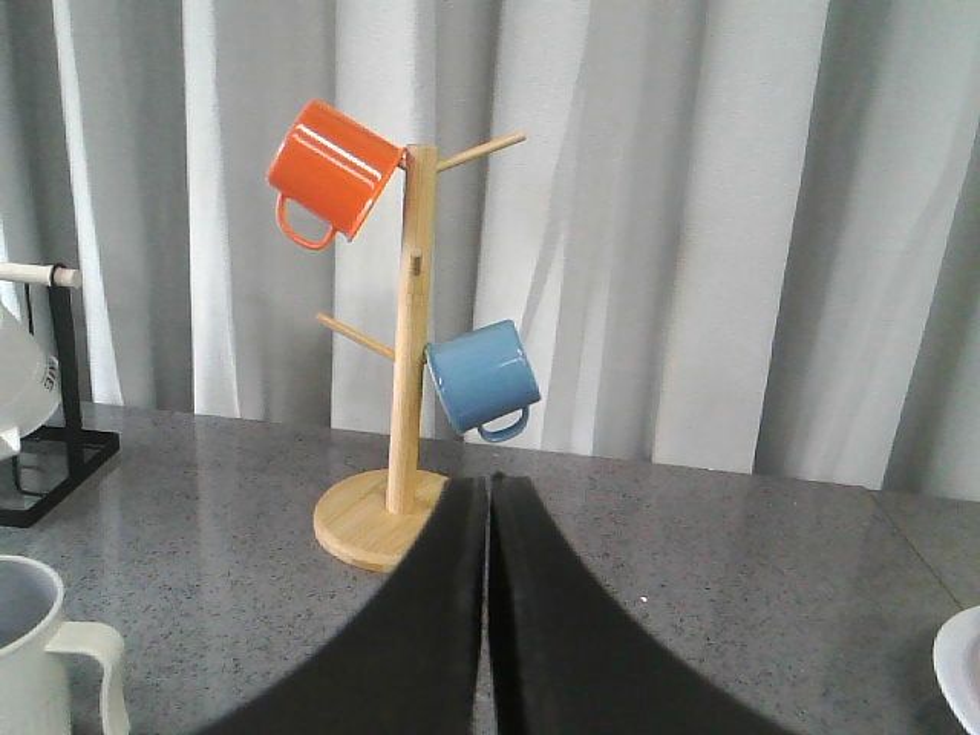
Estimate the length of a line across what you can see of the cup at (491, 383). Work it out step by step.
Physical size ≈ 6.7 cm
Edge pixels: (441, 401), (531, 370)
Size in the image = √((531 − 441)² + (401 − 370)²) = 95 px
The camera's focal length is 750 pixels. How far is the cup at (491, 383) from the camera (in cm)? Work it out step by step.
Distance = focal length × physical size ÷ size in the image = 750 × 6.7 ÷ 95 = 52.9 cm
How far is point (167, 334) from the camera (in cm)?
75.5
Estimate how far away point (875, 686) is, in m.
0.473
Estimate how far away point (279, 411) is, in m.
0.763
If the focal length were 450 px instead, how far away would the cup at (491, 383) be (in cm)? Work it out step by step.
Distance = focal length × physical size ÷ size in the image = 450 × 6.7 ÷ 95 = 31.7 cm
